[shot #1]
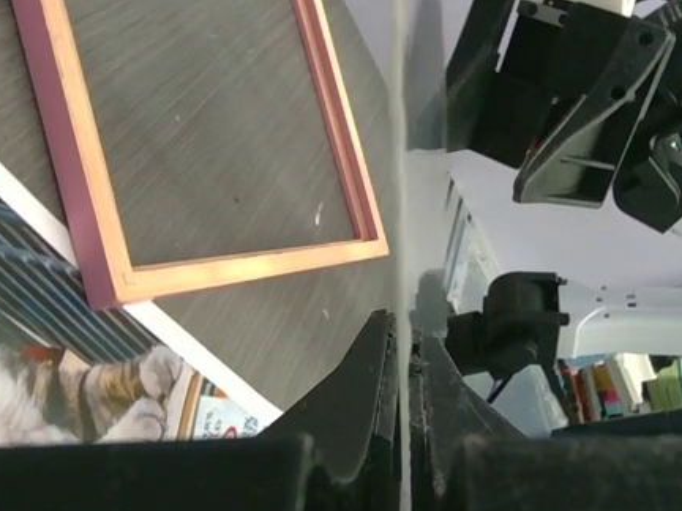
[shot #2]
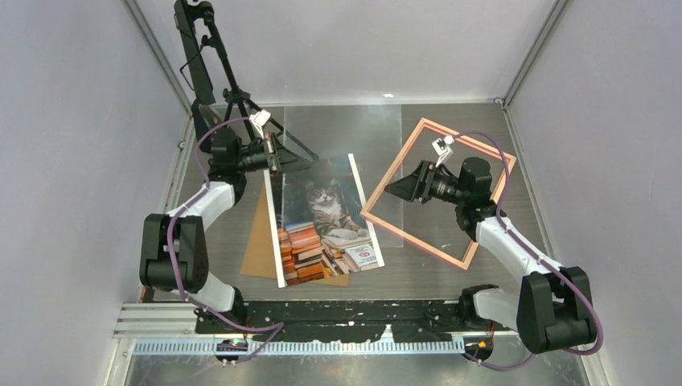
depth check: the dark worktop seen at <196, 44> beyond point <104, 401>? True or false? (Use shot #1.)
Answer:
true
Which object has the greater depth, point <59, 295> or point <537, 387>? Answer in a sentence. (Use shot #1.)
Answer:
Seen from the camera, of point <59, 295> and point <537, 387> the further one is point <537, 387>.
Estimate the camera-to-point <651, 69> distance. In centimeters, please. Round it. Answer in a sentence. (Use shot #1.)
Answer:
The distance from the camera to point <651, 69> is 34 cm.
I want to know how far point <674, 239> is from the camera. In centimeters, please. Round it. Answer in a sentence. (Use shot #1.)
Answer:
Relative to the camera, point <674, 239> sits at a depth of 90 cm.
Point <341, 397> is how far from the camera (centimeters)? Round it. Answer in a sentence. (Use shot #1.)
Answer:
Point <341, 397> is at a depth of 10 cm.
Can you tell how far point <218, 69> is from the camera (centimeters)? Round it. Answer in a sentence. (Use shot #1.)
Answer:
Point <218, 69> has a depth from the camera of 53 cm.
